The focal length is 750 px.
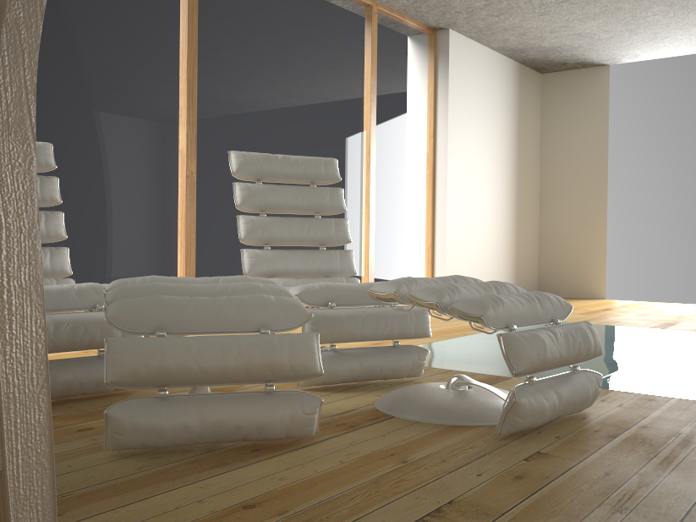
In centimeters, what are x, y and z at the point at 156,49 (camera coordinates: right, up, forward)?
(-108, 118, 418)

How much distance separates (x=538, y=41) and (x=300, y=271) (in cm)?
461

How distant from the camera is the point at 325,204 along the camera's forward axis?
3.54 metres

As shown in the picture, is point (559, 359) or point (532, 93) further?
point (532, 93)

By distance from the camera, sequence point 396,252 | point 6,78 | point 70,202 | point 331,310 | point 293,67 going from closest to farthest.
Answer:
point 6,78
point 331,310
point 70,202
point 293,67
point 396,252

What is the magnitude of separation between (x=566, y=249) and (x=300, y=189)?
5.32 meters

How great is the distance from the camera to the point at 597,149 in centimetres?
792

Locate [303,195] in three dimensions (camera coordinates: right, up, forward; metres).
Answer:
(-0.21, 0.31, 3.48)

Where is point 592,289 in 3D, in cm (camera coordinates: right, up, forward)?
(259, -30, 797)

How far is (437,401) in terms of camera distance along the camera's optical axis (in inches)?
94.3

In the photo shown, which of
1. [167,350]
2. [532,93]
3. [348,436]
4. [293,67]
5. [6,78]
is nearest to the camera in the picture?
[6,78]

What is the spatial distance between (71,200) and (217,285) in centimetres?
186

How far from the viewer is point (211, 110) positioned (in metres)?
4.53

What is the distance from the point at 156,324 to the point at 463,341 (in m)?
2.58

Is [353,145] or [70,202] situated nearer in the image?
[70,202]

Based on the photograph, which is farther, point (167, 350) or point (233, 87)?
point (233, 87)

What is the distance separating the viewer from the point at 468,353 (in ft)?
12.5

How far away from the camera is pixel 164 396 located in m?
1.92

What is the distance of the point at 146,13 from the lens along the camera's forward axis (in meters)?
4.12

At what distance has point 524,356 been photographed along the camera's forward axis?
2.10 meters

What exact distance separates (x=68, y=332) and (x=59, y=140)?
1.60 metres

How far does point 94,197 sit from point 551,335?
2589 millimetres

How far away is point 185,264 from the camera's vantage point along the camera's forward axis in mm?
4363
